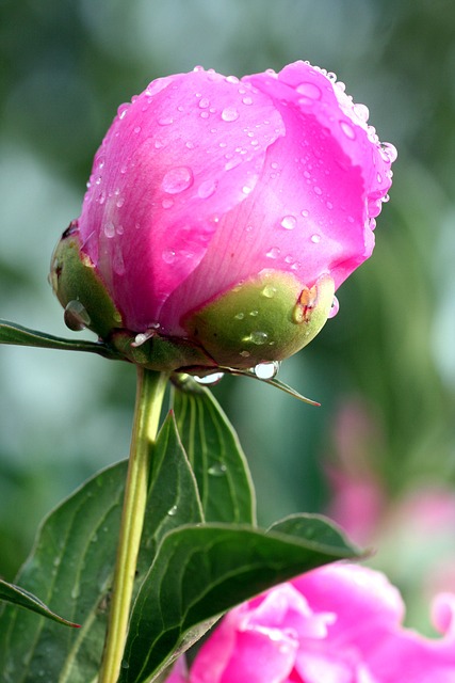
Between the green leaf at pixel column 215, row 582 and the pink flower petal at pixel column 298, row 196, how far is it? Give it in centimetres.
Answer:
About 5.4 centimetres apart.
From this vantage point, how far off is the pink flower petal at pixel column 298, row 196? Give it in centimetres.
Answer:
22.1 centimetres.
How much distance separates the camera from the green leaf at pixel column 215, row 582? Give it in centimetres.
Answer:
Around 20.6 centimetres.
